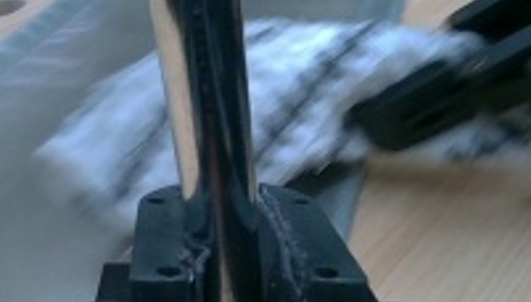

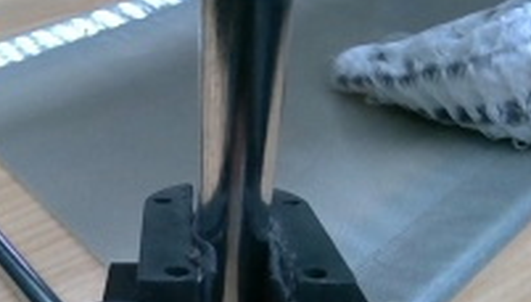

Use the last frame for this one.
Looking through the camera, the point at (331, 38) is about 36.7 cm away.
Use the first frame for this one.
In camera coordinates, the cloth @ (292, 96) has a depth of 21.2 cm.
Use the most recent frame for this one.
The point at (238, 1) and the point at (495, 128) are 23.1 cm apart.
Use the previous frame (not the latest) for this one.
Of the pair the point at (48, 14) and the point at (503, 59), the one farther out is the point at (48, 14).
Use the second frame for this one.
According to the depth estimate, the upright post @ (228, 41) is 7.2 cm from the camera.
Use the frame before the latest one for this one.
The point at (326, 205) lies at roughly 25.2 cm from the camera.
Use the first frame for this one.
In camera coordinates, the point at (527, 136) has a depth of 22.1 cm.
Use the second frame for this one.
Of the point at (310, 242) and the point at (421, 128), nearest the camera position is the point at (310, 242).
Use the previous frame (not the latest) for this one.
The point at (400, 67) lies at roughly 21.6 cm from the camera.
